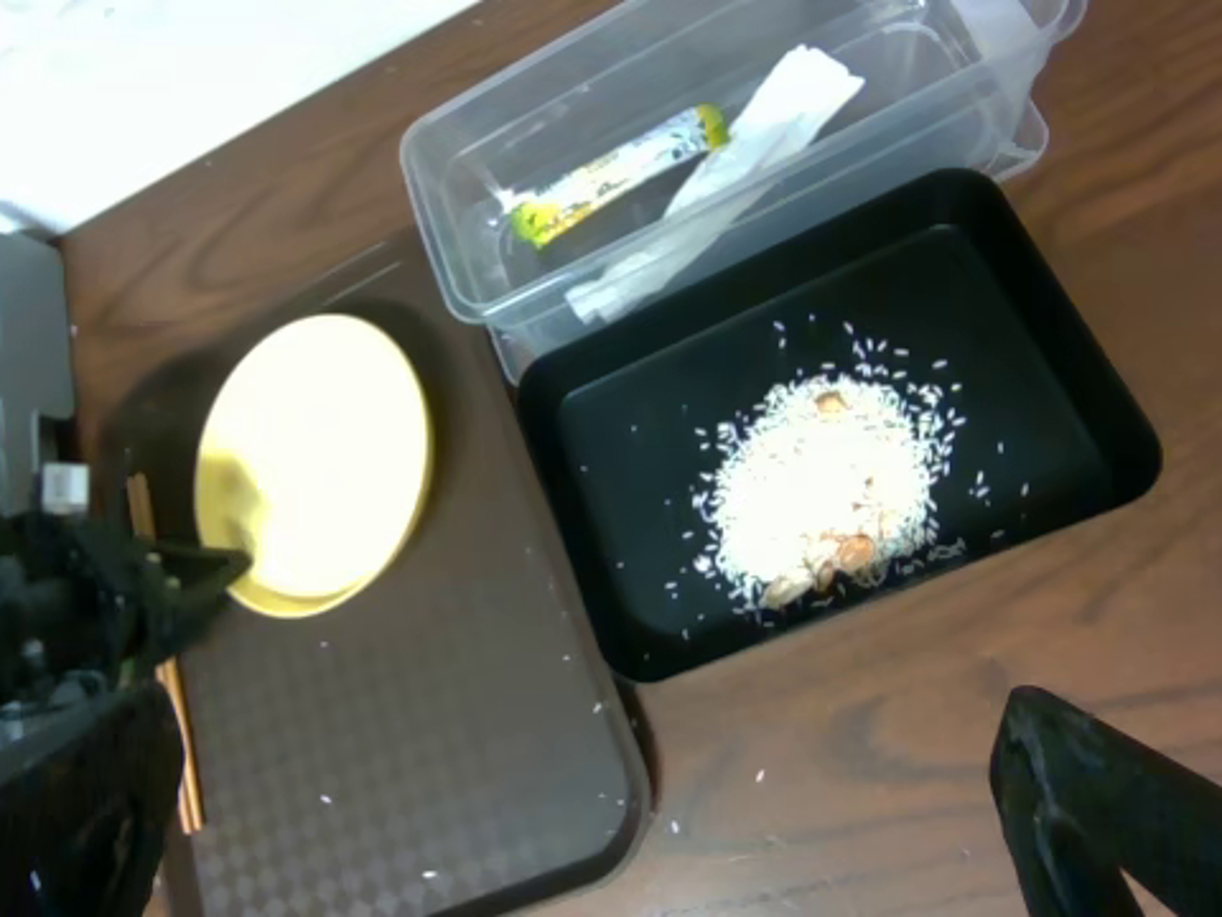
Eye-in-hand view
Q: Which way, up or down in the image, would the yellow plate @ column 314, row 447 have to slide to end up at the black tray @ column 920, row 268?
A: up
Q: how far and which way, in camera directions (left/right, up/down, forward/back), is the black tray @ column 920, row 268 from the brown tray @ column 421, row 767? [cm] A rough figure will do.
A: 27 right / 28 up / 2 back
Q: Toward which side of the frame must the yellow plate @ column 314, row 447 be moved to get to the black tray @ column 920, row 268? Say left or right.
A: right
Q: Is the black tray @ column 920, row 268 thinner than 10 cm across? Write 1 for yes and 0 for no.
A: 0
